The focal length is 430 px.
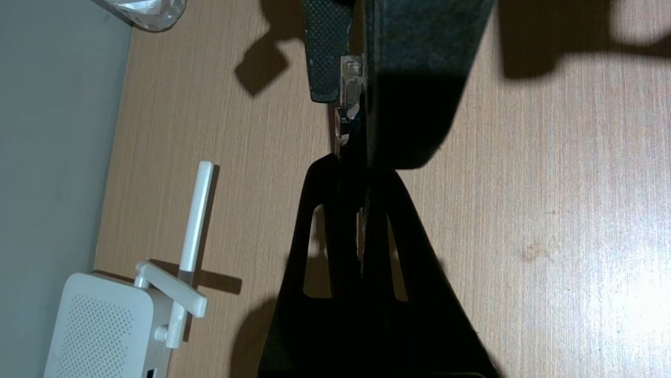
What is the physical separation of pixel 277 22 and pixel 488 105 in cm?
20.5

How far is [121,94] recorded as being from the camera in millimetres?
467

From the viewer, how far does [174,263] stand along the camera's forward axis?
1.316ft

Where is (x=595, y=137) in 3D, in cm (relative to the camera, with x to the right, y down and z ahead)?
(17.7, -3.5, 29.8)

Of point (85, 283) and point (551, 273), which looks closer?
point (551, 273)

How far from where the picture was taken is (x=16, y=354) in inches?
14.20

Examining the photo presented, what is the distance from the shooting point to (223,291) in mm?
377

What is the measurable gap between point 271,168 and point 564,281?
24.0 cm

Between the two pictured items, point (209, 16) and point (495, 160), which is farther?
point (209, 16)

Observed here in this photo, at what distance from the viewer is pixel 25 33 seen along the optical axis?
356mm

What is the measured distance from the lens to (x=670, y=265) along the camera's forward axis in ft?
0.889

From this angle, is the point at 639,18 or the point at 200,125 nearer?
the point at 639,18

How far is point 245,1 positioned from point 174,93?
11.8 cm

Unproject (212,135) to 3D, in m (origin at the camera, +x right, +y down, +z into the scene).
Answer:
(-0.120, -0.052, 0.408)

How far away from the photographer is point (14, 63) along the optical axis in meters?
0.350

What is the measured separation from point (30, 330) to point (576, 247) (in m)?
0.455

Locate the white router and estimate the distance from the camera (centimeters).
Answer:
(96, 342), 36.2 centimeters

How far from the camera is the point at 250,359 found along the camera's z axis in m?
0.355
